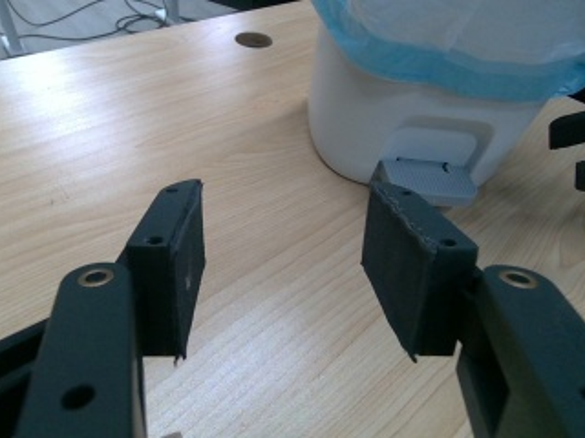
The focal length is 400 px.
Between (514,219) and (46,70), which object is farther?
(46,70)

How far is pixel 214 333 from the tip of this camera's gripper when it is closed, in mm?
144

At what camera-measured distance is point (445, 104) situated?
0.272 meters

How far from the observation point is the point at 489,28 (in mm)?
217

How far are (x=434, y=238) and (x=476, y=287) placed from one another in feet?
0.039

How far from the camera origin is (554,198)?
1.199ft

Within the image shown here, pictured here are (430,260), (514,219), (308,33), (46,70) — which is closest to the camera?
(430,260)

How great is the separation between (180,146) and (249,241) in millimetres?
121

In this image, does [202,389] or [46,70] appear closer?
[202,389]

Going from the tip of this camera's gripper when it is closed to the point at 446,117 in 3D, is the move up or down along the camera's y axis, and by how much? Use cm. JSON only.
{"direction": "up", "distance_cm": 6.5}

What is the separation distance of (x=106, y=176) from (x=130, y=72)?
171 millimetres

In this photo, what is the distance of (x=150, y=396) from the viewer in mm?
196

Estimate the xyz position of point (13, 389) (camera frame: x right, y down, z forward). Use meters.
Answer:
(-0.045, 0.027, 0.060)

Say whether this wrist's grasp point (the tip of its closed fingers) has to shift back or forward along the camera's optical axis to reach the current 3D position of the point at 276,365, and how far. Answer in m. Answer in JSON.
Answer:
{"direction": "forward", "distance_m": 0.112}

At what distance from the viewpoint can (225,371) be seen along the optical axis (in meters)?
0.213

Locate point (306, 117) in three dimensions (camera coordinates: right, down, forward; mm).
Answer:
(13, -101, 397)

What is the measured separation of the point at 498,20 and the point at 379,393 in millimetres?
206

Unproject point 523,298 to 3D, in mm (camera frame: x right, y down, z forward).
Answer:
(39, 13, 70)

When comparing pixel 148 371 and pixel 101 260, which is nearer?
pixel 148 371

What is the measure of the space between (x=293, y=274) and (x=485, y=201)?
188 millimetres

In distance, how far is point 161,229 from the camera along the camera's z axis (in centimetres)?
8.2

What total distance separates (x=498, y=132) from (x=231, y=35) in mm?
358

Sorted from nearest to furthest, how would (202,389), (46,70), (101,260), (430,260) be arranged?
(430,260)
(202,389)
(101,260)
(46,70)

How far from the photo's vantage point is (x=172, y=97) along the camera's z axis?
0.389m

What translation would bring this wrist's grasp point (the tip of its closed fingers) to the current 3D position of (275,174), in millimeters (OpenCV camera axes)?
(-11, -33, 223)

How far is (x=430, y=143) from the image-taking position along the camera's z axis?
0.305m

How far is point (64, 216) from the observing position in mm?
267
